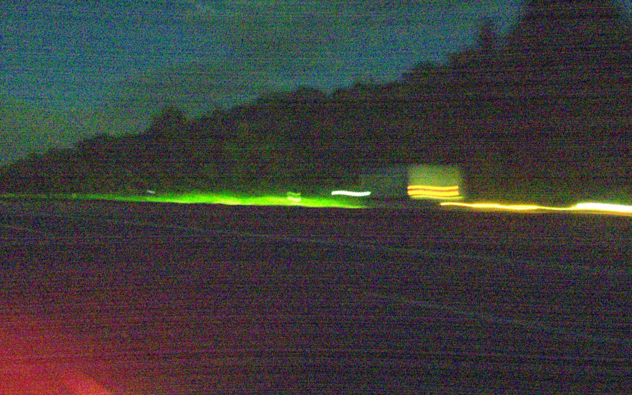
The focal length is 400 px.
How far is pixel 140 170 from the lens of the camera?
60.5 meters

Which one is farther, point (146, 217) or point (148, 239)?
point (146, 217)

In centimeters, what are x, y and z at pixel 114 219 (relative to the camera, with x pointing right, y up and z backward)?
(-1033, -109, -1989)

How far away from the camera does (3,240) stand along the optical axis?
11.8 meters

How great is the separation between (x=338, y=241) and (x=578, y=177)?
2503cm

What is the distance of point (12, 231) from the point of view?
48.2 ft

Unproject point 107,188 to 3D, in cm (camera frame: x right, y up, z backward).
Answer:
(-3641, 158, -6740)

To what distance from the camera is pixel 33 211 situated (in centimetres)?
2756

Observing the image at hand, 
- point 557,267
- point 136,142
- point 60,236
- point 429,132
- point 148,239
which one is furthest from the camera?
point 136,142

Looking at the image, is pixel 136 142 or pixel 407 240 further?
pixel 136 142

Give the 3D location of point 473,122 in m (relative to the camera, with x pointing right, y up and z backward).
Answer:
(11.85, 5.54, -30.72)

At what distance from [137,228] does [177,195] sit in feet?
133

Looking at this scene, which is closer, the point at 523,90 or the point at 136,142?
the point at 523,90

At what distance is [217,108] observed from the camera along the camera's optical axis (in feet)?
162

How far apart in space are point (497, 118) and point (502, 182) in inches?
187

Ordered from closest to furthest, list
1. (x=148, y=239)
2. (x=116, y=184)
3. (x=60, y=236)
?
1. (x=148, y=239)
2. (x=60, y=236)
3. (x=116, y=184)

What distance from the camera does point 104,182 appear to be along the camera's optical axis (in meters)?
67.5

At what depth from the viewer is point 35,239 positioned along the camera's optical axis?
12.2 metres

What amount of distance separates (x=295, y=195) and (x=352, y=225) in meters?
30.1

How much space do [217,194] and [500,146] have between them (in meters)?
32.2

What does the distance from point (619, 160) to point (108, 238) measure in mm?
29080

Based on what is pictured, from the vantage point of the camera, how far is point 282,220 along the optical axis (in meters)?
13.1

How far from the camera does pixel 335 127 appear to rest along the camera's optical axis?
37853 millimetres
